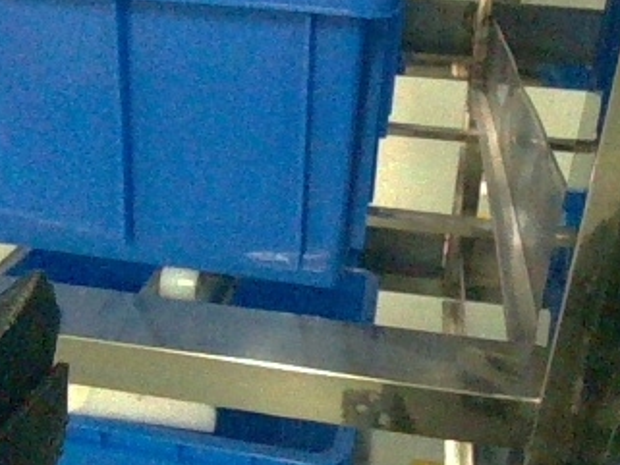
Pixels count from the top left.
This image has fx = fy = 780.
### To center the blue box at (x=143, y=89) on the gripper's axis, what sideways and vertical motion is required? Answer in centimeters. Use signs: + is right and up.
(-10.0, -12.4)

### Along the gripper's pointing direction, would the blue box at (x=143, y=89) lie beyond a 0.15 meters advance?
yes

